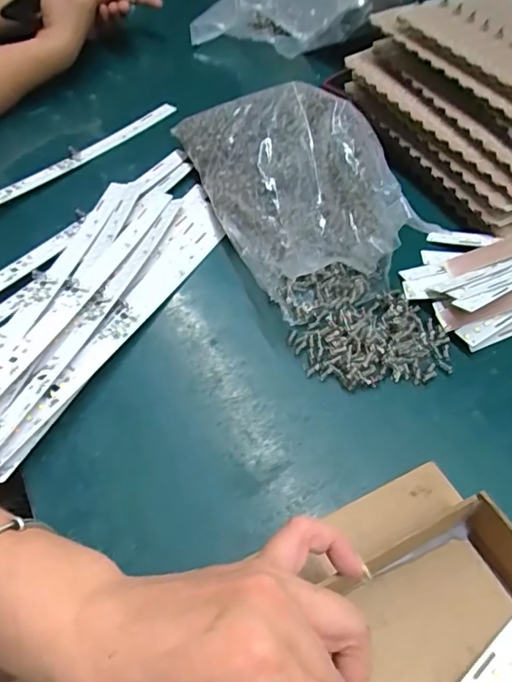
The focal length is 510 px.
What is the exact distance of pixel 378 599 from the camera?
26.6 cm

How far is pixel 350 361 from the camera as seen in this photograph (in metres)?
0.36

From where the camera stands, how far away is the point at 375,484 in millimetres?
308

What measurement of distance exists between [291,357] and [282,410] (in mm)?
44

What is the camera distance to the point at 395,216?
13.45 inches

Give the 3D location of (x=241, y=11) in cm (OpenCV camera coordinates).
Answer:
(-1.9, -42.8, 66.5)

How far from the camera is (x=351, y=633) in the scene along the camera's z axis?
21.6 cm

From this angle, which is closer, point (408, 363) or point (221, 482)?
point (221, 482)

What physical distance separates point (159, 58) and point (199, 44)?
0.187ft

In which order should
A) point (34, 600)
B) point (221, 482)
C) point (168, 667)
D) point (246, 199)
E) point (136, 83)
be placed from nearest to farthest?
point (168, 667), point (34, 600), point (221, 482), point (246, 199), point (136, 83)

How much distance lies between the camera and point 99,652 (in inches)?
7.50

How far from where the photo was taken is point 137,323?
0.38 metres

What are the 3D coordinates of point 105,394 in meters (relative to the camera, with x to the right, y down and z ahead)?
(-0.103, 0.036, 0.351)

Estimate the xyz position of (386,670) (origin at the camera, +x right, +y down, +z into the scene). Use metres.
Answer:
(0.063, 0.159, 0.248)

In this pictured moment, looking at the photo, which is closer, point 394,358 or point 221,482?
point 221,482

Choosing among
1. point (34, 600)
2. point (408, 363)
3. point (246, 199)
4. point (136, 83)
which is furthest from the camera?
point (136, 83)

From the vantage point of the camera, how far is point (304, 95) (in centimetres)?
45.3

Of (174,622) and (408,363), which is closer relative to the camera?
(174,622)

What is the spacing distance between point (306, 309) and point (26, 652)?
271 mm

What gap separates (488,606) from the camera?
263 mm

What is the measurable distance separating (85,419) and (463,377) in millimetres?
259

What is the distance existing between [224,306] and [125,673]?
26.0 centimetres

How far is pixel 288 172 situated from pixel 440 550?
30.6cm
